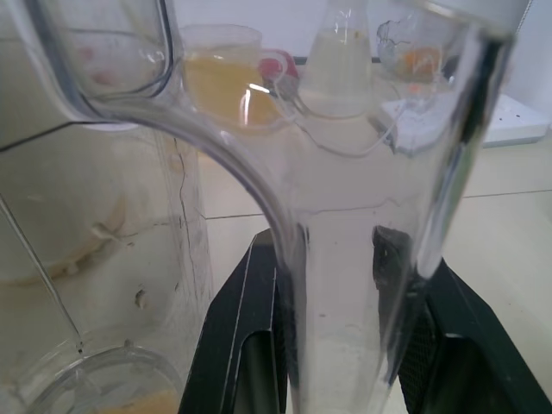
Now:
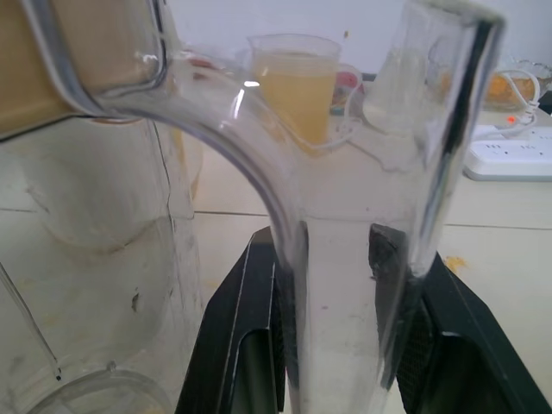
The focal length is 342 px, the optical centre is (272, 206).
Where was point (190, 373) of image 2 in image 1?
on the gripper
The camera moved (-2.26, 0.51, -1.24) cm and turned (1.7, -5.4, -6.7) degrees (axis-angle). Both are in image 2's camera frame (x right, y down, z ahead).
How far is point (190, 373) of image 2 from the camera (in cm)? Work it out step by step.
Same point in image 1: it moves with the camera, so can't triangulate
Depth: about 5.7 cm
